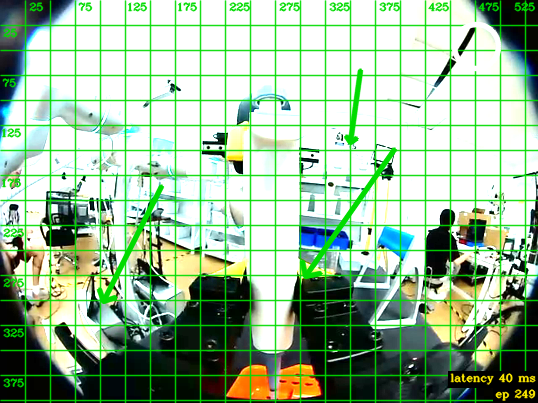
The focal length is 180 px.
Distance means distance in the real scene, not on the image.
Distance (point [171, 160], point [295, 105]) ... 8.0ft.
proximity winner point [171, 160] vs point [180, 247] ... Point [171, 160].
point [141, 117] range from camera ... 1.3ft.
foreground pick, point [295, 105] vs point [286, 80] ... Point [286, 80].
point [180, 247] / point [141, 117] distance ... 9.8ft.
